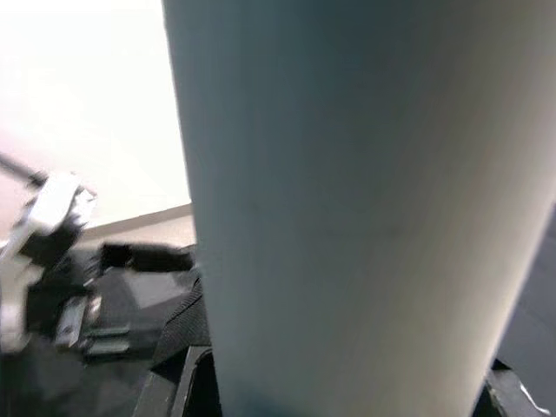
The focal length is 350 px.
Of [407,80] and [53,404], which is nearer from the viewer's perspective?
[407,80]

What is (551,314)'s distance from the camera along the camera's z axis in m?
0.388

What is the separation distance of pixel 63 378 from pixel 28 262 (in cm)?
13.2

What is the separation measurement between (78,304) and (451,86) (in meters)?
0.260

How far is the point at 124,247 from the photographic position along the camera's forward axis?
27.1cm

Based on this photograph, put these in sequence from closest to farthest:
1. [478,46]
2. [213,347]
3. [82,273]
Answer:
[478,46] → [213,347] → [82,273]

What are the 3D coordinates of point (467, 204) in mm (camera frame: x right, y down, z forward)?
(24, 0, 43)

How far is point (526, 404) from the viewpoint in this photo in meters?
0.061

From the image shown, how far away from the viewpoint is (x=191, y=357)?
0.065 m

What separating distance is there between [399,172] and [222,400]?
52mm

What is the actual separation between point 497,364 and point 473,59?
0.191 feet

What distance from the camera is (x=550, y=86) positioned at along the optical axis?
39mm

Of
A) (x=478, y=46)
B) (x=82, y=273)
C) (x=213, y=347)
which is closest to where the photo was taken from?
(x=478, y=46)

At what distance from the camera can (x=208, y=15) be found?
0.133ft

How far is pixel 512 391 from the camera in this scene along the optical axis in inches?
2.46

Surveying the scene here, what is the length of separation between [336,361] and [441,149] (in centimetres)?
3.5

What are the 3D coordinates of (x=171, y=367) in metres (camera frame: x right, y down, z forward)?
(-0.020, 0.030, 0.065)

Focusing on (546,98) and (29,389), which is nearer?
(546,98)

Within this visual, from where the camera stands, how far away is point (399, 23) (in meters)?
0.035

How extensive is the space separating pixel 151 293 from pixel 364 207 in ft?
1.186

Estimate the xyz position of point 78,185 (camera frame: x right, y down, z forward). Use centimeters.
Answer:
(-12.9, -1.2, 22.7)

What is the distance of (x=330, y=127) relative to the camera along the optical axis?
40mm
